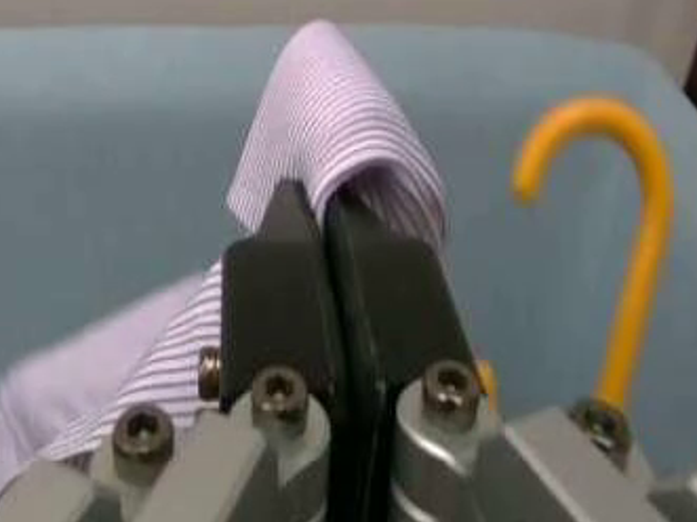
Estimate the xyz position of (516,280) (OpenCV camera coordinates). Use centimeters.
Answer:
(18.2, 1.6, 79.3)

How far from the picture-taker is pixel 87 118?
0.542m

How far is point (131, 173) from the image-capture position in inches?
22.61

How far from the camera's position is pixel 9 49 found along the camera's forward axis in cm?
52.8

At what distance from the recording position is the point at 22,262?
565mm

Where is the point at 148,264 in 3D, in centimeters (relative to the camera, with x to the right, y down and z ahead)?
(-18.6, 0.2, 61.3)

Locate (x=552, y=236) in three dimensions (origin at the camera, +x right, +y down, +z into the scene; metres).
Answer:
(0.220, -0.021, 0.795)

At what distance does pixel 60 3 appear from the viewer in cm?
65.9

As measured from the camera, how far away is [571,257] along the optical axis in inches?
32.16

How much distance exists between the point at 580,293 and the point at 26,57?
24.55 inches

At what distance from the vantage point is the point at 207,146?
594mm

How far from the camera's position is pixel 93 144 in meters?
0.551

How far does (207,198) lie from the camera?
61.2 centimetres
